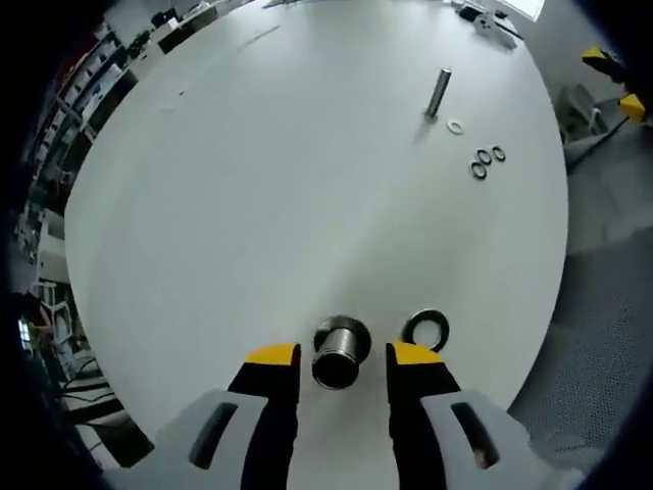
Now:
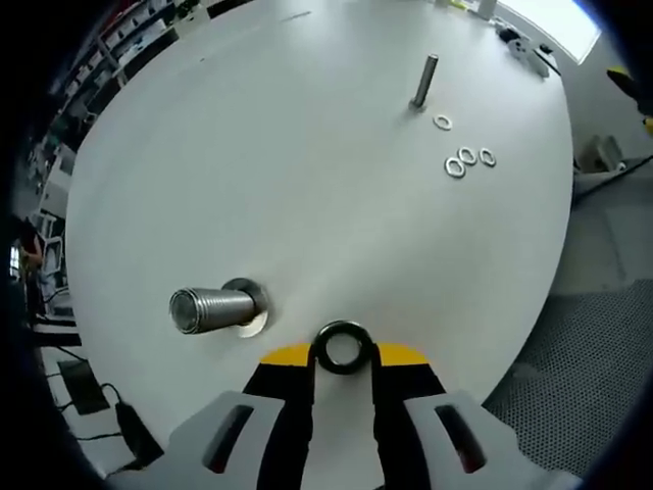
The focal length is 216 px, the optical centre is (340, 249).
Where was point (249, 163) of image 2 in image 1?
[290, 199]
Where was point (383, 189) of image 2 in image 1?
[427, 204]
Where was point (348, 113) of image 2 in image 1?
[372, 133]
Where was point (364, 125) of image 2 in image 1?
[392, 142]
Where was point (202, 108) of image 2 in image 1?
[207, 145]
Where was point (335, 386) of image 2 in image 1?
hidden
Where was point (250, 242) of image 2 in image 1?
[320, 279]
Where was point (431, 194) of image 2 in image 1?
[465, 200]
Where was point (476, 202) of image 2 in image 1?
[499, 198]
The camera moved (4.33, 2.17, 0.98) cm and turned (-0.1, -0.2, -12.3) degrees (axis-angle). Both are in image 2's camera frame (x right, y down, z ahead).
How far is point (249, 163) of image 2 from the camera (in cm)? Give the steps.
Same point in image 1: (290, 199)
Lens distortion: too large to triangulate
Depth ~ 15.0 cm
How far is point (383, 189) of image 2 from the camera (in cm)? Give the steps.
Same point in image 1: (427, 204)
Lens distortion: too large to triangulate
Depth ~ 14.3 cm
